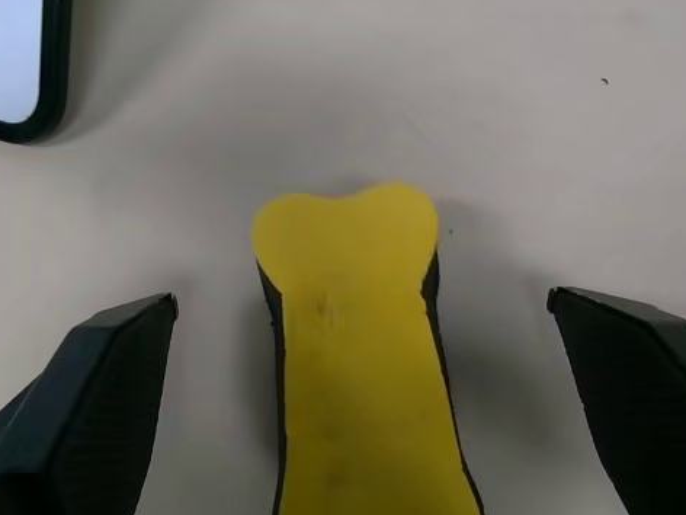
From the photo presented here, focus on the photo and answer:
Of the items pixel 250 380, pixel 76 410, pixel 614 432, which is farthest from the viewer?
pixel 250 380

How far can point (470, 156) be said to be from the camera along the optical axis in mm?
137

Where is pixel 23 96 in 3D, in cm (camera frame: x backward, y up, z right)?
(-13.5, 3.9, -7.8)

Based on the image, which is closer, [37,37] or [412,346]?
[412,346]

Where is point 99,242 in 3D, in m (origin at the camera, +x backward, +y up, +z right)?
(-0.134, 0.004, -0.058)

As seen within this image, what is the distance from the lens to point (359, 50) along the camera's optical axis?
0.475ft

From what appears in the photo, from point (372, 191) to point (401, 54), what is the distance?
0.165 ft

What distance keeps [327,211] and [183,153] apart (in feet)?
0.16

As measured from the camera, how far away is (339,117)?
141 millimetres

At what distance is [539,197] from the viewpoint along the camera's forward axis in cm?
13.3

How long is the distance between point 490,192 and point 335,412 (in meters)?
0.07

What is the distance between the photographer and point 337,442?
8.8 cm

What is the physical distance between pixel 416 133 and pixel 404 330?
0.06m

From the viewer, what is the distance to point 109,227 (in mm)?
135

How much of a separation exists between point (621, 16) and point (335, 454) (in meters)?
0.13

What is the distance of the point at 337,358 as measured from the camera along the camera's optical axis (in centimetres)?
9.5

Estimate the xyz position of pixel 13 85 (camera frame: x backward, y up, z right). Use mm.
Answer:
(-134, 42, -80)

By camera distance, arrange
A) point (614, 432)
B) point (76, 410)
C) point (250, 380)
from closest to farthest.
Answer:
point (76, 410), point (614, 432), point (250, 380)

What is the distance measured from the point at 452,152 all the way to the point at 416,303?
0.05m

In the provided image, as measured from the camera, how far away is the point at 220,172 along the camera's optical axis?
13.8cm

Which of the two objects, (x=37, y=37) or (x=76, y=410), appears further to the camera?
(x=37, y=37)

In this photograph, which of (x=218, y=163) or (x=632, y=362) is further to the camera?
(x=218, y=163)

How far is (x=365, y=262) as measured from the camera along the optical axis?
0.11m
